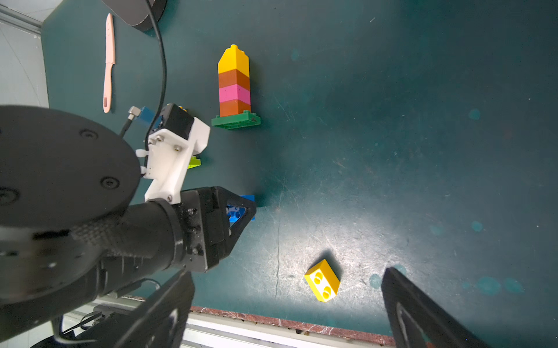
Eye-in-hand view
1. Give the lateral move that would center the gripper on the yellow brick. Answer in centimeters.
right: 4.4
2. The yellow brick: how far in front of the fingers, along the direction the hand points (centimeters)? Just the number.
8.7
